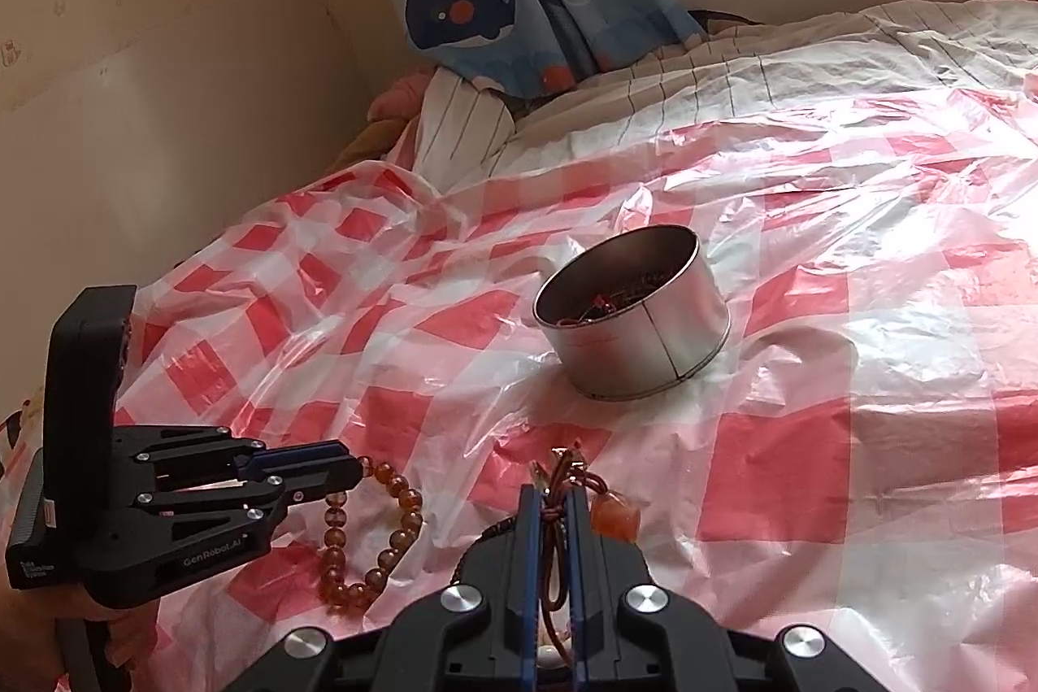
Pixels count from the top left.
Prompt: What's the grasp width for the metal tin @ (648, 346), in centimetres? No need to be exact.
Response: 9 cm

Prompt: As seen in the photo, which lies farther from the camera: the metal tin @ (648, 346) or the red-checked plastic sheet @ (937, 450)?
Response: The metal tin

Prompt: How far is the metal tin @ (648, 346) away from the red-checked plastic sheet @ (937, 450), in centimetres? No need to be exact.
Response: 14 cm

